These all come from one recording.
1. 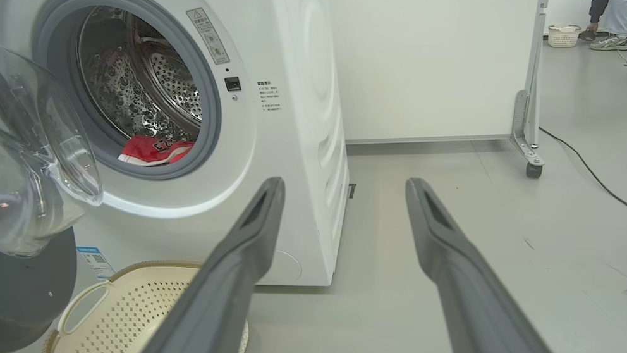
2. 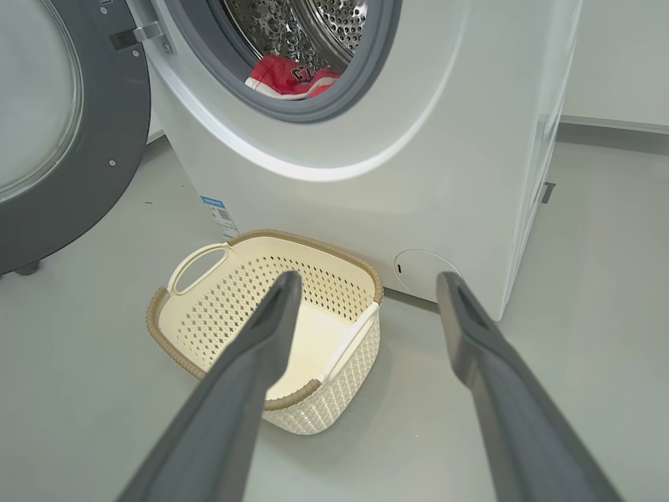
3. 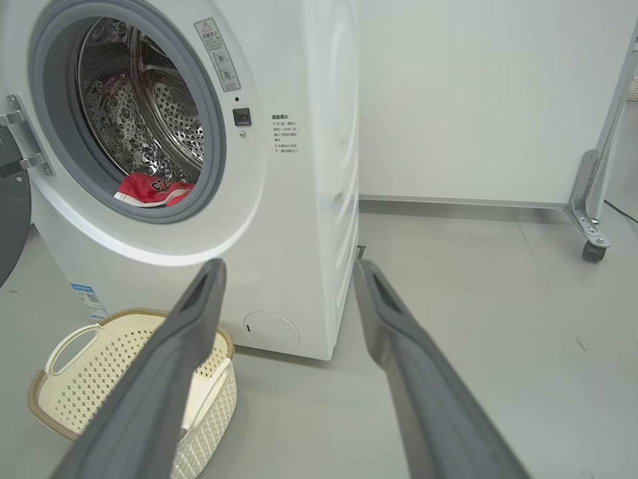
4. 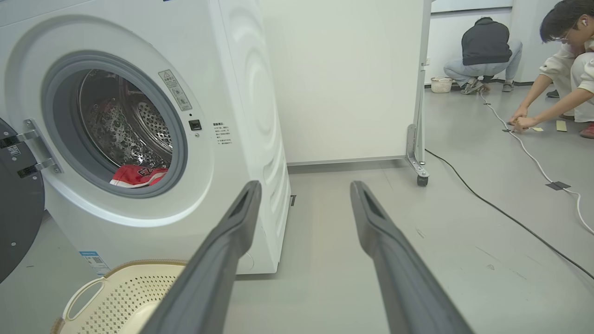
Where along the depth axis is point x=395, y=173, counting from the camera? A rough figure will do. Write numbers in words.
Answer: one thousand one hundred forty-five millimetres
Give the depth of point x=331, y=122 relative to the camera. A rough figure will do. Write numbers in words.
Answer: one thousand fifty-four millimetres
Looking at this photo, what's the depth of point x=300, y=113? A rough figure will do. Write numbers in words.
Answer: one thousand thirty-seven millimetres
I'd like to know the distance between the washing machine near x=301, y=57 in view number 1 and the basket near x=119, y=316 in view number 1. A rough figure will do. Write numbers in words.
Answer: six hundred millimetres
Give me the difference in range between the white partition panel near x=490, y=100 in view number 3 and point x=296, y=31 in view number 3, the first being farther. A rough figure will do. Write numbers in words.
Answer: five hundred forty-nine millimetres
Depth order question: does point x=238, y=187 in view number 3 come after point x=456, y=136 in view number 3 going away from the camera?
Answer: no
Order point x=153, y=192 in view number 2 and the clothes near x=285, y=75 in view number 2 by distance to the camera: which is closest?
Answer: the clothes near x=285, y=75 in view number 2
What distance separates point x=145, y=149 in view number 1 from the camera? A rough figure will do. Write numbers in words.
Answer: six hundred forty-six millimetres
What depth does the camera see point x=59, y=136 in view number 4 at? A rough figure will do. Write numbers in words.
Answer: five hundred seven millimetres
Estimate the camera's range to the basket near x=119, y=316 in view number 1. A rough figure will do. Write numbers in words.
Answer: six hundred twenty millimetres
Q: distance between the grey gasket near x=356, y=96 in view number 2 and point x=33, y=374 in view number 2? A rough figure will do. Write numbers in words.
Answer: seven hundred thirty-seven millimetres
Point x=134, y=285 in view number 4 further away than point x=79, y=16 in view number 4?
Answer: yes
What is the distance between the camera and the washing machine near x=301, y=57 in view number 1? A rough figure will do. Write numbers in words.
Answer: five hundred eight millimetres
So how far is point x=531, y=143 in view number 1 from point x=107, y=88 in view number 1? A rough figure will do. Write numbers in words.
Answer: one thousand two hundred fifty-seven millimetres
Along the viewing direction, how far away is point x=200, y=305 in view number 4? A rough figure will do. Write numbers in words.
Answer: sixty-one millimetres
